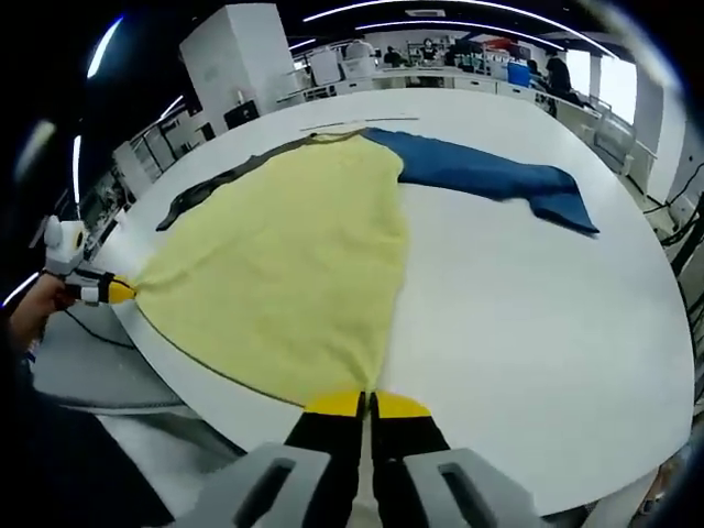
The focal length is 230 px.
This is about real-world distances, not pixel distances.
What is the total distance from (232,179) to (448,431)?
1.583 feet

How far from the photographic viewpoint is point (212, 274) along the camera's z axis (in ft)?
0.69

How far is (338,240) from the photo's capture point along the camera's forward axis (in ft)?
0.64

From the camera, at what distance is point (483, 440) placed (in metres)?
0.09

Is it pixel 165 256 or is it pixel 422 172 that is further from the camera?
pixel 165 256

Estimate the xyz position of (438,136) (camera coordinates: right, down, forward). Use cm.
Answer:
(12.4, -23.9, 31.0)

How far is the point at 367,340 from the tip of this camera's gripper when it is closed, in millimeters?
24

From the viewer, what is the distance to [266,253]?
0.676 feet

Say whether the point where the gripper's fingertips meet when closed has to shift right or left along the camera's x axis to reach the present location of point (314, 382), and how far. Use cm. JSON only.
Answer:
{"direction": "left", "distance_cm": 3.9}

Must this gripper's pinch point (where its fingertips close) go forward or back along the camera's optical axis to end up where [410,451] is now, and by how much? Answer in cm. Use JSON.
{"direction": "back", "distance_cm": 6.7}

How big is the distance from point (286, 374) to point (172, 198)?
0.70m

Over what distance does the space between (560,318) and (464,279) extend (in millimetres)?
79

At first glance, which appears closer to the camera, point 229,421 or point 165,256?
point 229,421

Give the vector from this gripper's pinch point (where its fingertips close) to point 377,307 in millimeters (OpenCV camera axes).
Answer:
(-1, -40, 22)

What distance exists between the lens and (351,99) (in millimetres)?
670

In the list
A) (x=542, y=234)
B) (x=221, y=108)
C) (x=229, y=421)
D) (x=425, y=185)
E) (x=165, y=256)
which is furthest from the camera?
(x=221, y=108)

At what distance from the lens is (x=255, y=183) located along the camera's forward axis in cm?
31.9

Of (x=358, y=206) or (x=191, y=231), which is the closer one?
(x=358, y=206)

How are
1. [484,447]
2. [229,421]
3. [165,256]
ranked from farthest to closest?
[165,256] → [229,421] → [484,447]

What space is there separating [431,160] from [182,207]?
1.613ft

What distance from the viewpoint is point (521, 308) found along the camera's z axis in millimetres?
129

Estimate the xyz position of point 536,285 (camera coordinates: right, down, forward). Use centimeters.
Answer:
(12.8, 0.2, 13.6)

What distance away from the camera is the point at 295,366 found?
0.13 m

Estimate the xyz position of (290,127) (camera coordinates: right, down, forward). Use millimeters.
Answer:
(-210, -462, 551)

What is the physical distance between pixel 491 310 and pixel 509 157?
257mm

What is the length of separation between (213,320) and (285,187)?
0.20m

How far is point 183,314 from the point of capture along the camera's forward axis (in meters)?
0.19
